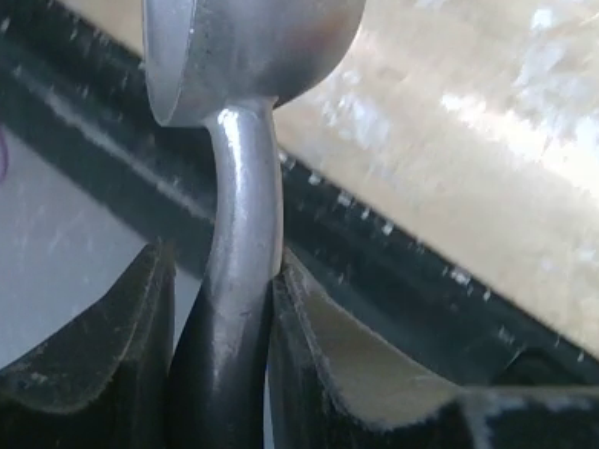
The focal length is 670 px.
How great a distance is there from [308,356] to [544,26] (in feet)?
0.817

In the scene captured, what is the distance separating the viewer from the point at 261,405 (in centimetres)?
11.5

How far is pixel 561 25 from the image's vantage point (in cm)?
28.7

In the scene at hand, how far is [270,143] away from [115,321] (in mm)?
49

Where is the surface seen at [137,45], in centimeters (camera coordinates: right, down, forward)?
(-9.9, -10.9, 39.0)

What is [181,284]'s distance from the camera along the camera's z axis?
433 mm

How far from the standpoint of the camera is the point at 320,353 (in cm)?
8.8

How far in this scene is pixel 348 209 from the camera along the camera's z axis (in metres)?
0.365

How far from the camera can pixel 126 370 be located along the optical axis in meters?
0.079

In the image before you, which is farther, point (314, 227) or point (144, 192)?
point (144, 192)

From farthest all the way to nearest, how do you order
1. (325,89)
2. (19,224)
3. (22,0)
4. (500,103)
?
(19,224), (22,0), (325,89), (500,103)

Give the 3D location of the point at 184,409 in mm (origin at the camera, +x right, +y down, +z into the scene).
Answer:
(-19, 30, 110)

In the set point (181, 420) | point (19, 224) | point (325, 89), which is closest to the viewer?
point (181, 420)

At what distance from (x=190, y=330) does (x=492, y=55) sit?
0.770 ft

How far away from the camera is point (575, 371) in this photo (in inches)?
13.50

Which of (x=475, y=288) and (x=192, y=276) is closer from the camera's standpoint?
(x=475, y=288)

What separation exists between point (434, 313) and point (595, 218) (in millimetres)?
94

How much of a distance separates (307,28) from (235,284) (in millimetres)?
49

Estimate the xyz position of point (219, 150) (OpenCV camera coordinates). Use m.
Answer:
(-0.016, -0.014, 0.128)

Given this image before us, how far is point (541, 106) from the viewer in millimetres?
304

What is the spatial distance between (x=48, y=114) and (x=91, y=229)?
85 millimetres

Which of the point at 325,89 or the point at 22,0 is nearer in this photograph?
the point at 325,89

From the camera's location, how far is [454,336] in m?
0.365
